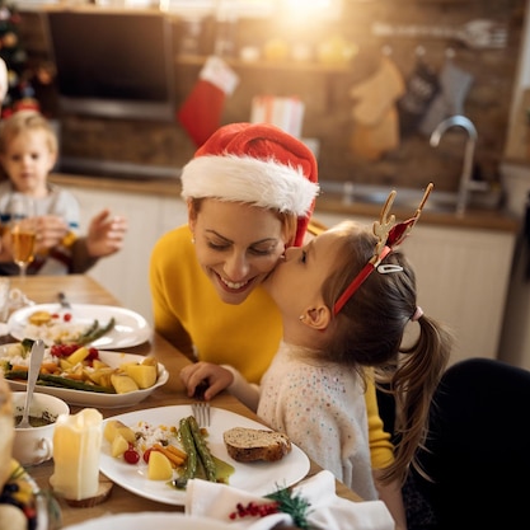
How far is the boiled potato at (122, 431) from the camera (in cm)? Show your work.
Edge pixels: (103, 433), (134, 433)
Actual span ≈ 5.1 cm
Span in pixels = 134 - 103 = 31 px
Focal length ≈ 730 px
Depth = focal length * actual span / span in pixels = 730 * 5.1 / 31 = 120.1 cm
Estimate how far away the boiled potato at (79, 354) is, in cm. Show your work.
Edge pixels: (70, 363), (89, 347)
Actual span ≈ 5.1 cm
Span in pixels = sqrt((89 - 70)^2 + (363 - 347)^2) = 25 px
Depth = focal length * actual span / span in pixels = 730 * 5.1 / 25 = 148.9 cm
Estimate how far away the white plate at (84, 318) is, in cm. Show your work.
Edge pixels: (7, 321), (151, 331)
Actual span ≈ 36.5 cm
Span in pixels = sqrt((151 - 7)^2 + (331 - 321)^2) = 144 px
Depth = focal length * actual span / span in pixels = 730 * 36.5 / 144 = 185.0 cm
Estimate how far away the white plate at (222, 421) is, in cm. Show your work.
Edge pixels: (102, 474), (300, 449)
Actual span ≈ 30.2 cm
Span in pixels = sqrt((300 - 102)^2 + (474 - 449)^2) = 200 px
Depth = focal length * actual span / span in pixels = 730 * 30.2 / 200 = 110.2 cm
